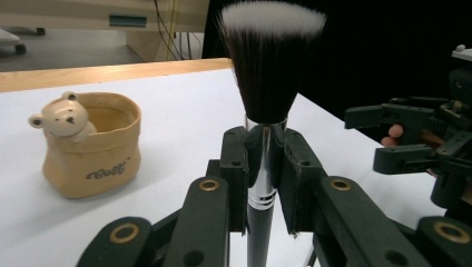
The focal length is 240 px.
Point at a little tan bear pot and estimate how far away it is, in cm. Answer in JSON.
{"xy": [79, 122], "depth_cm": 17.9}
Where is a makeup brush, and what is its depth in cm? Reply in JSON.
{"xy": [269, 30], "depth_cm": 6.4}
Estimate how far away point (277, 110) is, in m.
0.078
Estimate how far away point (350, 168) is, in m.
0.394
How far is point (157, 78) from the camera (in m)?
0.453
